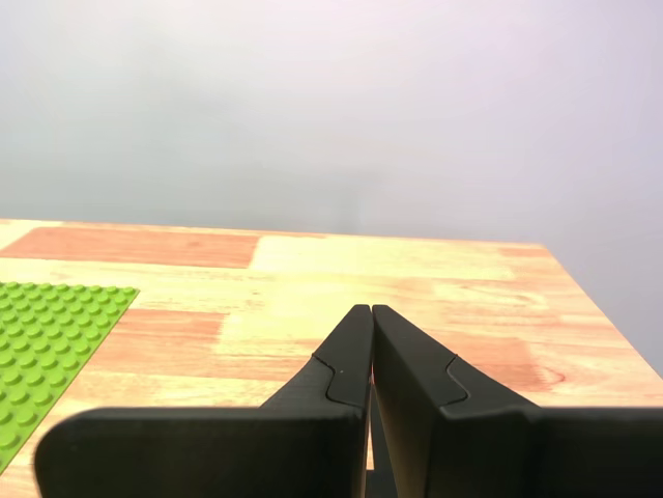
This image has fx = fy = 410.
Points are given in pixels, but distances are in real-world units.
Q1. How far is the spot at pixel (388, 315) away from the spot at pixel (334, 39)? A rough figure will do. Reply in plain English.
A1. Best guess: 36 in.

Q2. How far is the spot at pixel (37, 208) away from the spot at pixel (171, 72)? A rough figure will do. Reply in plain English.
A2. Best guess: 22 in.

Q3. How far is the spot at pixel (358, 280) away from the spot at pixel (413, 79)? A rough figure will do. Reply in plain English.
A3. Best guess: 25 in.

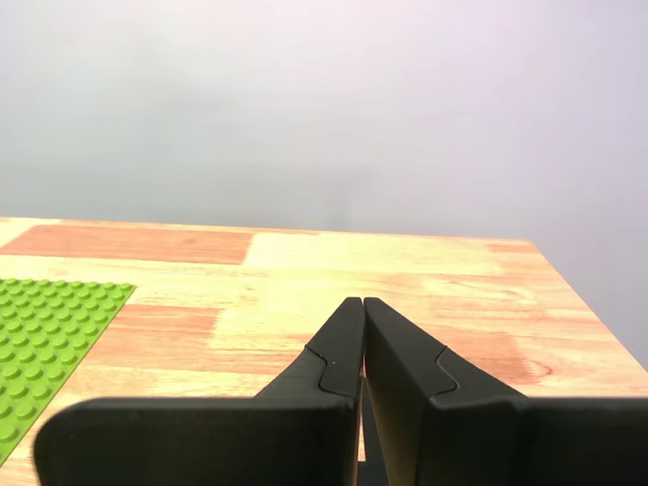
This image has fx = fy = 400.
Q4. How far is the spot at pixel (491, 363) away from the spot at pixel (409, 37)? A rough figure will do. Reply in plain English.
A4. Best guess: 16 in.

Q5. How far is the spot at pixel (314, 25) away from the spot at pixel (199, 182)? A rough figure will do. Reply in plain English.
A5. Best guess: 11 in.

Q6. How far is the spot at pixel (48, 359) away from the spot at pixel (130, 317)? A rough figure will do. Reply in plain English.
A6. Best guess: 3 in.

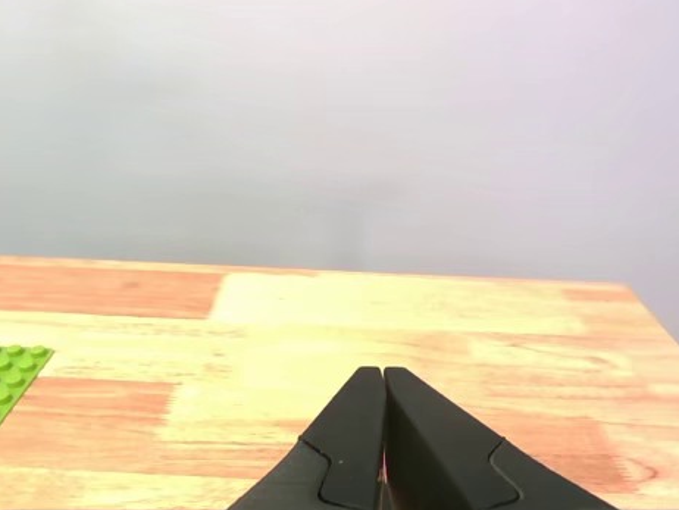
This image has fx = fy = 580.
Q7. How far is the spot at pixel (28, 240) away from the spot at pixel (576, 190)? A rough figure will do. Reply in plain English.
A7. Best guess: 40 in.

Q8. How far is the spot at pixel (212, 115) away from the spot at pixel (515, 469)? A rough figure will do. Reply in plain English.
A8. Best guess: 39 in.

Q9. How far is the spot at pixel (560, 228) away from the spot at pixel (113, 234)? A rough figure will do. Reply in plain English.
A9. Best guess: 32 in.

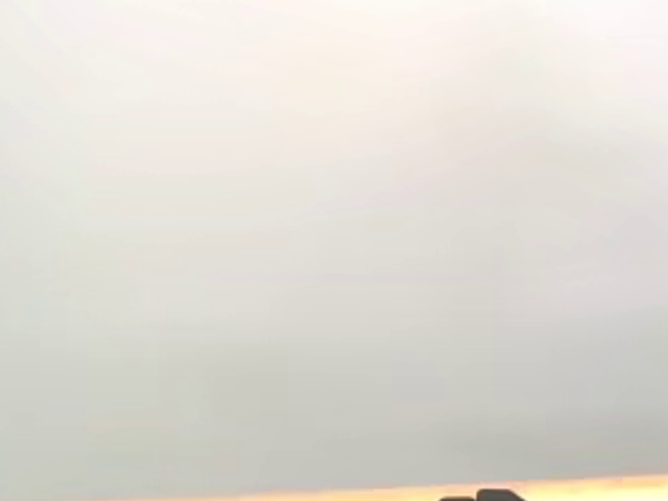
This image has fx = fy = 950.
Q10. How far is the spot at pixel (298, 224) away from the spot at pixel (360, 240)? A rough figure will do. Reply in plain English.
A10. Best guess: 3 in.

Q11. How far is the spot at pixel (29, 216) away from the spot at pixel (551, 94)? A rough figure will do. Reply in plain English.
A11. Best guess: 22 in.

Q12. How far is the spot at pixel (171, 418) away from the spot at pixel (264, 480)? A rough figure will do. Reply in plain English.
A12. Best guess: 5 in.

